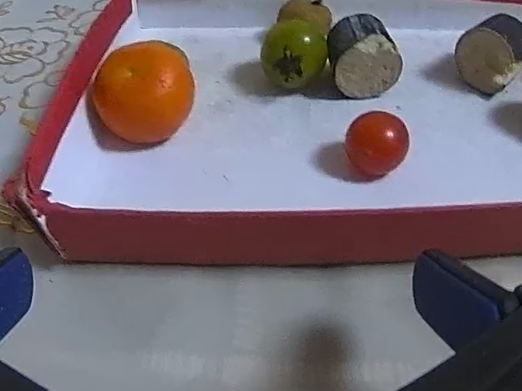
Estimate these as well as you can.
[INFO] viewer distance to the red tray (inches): 9.2
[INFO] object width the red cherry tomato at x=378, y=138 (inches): 1.1
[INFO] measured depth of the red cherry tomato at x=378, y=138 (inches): 8.7
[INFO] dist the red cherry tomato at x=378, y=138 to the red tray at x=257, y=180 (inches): 2.0
